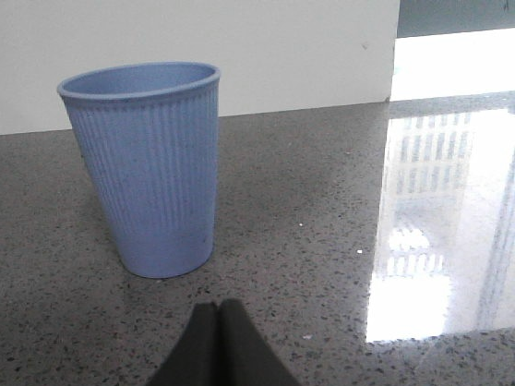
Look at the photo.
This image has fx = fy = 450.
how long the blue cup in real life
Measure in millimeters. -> 126
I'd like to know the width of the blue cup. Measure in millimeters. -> 68
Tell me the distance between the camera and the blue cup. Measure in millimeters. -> 218
